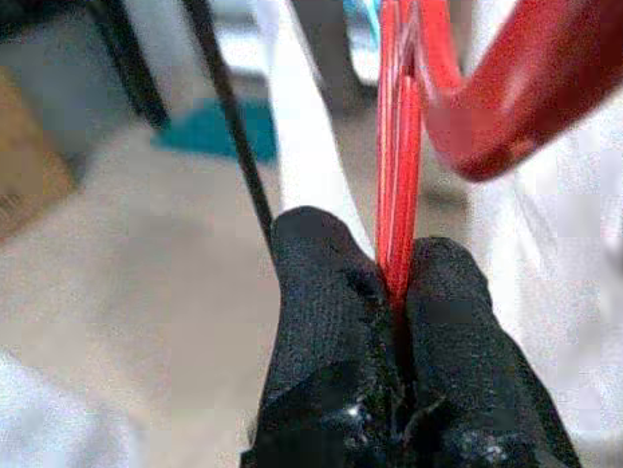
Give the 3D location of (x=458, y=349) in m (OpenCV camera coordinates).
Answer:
(0.018, 0.014, 0.065)

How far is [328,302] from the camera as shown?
69 millimetres

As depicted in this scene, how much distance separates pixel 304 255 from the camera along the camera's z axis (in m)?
0.081

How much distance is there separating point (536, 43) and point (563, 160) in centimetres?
41.2

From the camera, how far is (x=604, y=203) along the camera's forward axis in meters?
0.394

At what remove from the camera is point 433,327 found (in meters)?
0.069

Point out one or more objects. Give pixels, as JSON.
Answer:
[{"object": "red hanger", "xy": [394, 134]}]

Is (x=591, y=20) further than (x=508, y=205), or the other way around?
(x=508, y=205)

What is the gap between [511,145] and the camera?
0.063 meters

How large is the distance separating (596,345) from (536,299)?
2.81 inches

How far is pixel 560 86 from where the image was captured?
0.060 meters

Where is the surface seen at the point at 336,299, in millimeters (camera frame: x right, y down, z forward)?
(3, 8, 69)

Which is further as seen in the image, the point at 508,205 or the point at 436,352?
the point at 508,205

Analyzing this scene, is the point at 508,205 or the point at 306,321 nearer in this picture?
the point at 306,321

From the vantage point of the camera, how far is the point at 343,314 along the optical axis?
0.219 feet

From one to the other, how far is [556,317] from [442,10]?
1.719ft

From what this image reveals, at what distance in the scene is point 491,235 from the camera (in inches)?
23.19

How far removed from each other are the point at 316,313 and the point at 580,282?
47.1cm
